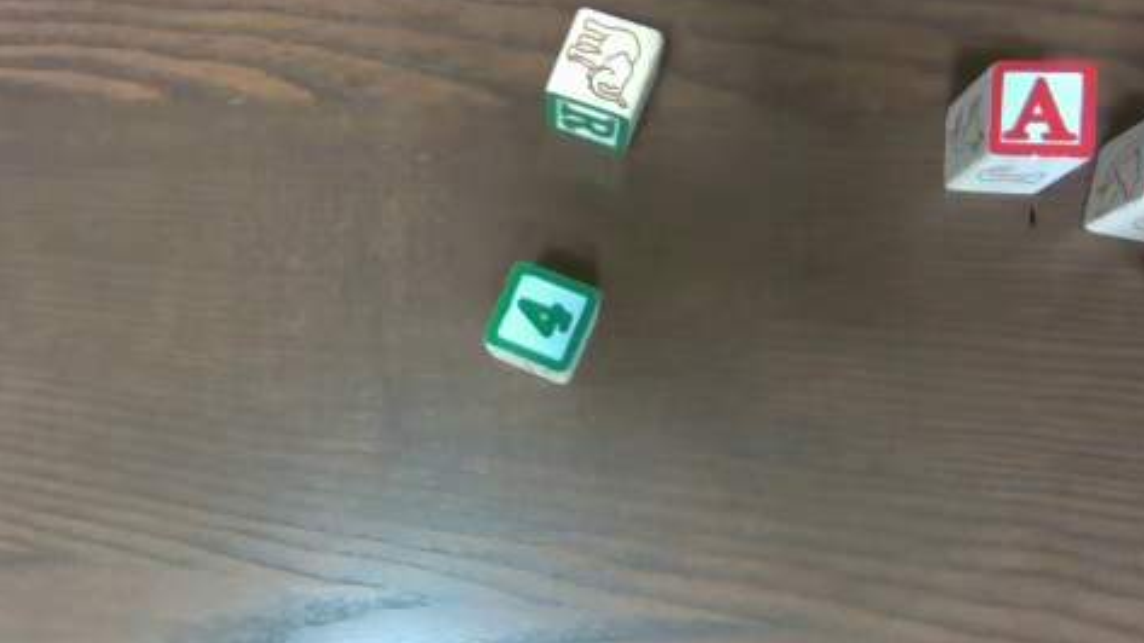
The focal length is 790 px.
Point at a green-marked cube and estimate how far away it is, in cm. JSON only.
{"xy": [547, 305], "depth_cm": 25.1}
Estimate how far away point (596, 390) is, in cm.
27.8
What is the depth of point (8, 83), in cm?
31.6
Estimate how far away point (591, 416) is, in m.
0.278
